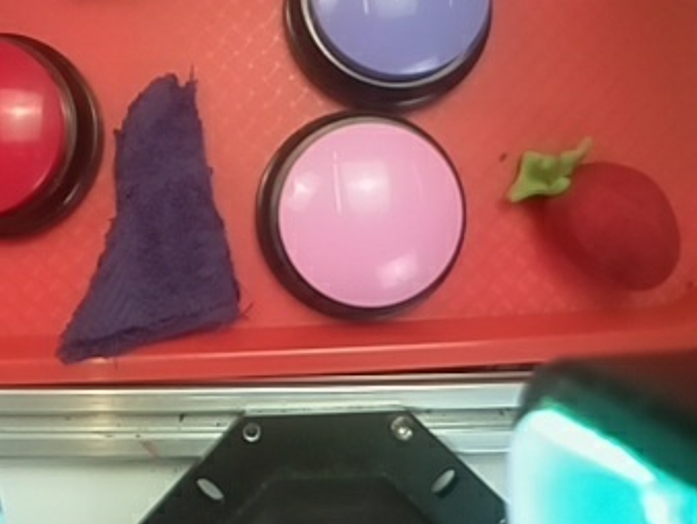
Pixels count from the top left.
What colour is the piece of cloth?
Dark purple
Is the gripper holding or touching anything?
No, the gripper doesn't appear to be holding or touching anything.
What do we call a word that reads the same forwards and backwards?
A word that reads the same both ways is called a palindrome.
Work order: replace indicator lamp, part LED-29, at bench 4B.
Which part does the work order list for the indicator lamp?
LED-29
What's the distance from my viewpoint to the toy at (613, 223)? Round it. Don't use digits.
Twenty-seven centimetres
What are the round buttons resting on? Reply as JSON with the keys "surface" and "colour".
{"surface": "tray", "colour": "red"}
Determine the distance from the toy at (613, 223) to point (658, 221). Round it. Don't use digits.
Two centimetres
